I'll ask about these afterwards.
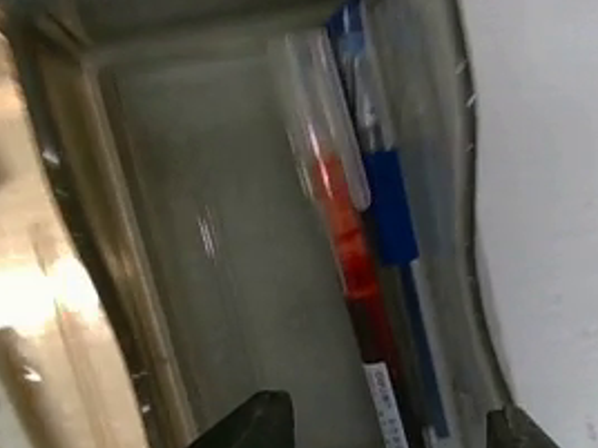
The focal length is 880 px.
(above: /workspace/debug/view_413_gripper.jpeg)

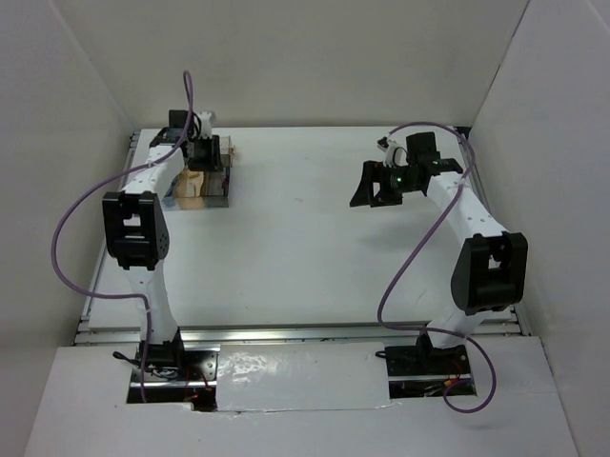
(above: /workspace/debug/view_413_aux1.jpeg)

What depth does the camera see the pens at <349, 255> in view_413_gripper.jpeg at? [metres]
About 0.23 m.
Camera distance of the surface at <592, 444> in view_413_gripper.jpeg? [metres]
Roughly 0.24 m from the viewpoint.
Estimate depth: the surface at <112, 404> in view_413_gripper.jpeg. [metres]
Roughly 0.24 m.
